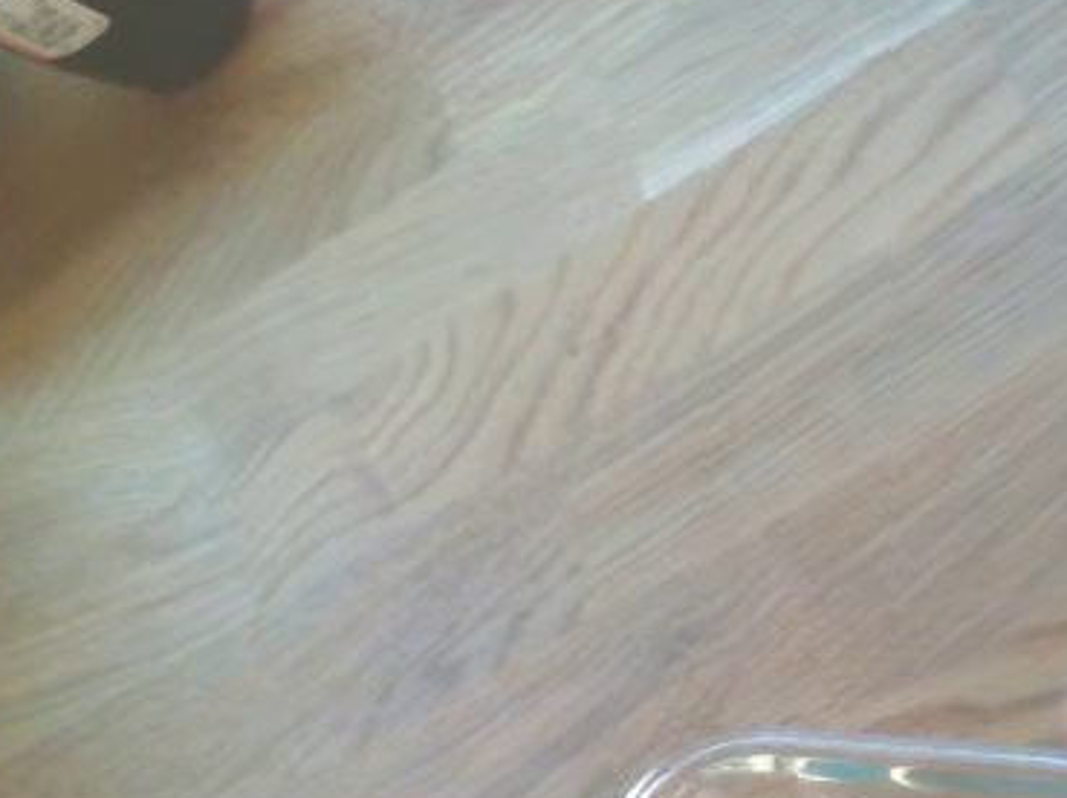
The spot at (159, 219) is 0.0 centimetres above the table.
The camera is 35.2 centimetres above the table.
